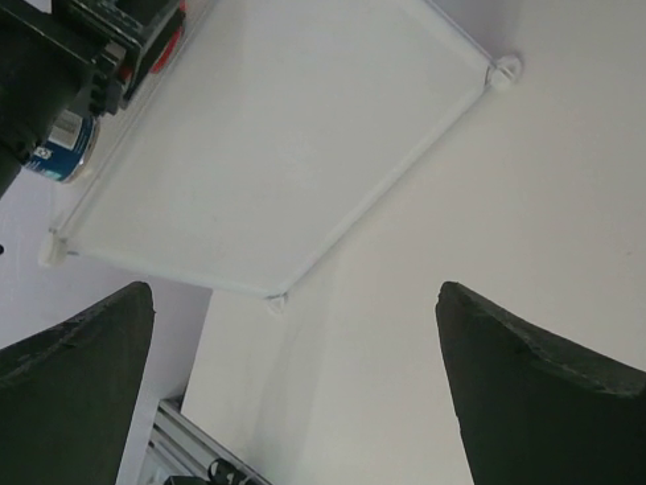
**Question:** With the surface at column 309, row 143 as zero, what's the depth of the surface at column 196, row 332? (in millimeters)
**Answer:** 380 millimeters, approximately.

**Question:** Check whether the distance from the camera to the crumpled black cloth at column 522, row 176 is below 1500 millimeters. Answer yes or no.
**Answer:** I'd need a view that shows the crumpled black cloth, and this one doesn't.

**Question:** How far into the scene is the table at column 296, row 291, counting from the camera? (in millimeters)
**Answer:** Approximately 699 millimeters.

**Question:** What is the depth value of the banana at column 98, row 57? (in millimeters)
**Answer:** I don't see a banana.

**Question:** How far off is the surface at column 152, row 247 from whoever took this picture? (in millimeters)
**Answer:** Its depth is about 553 millimeters.

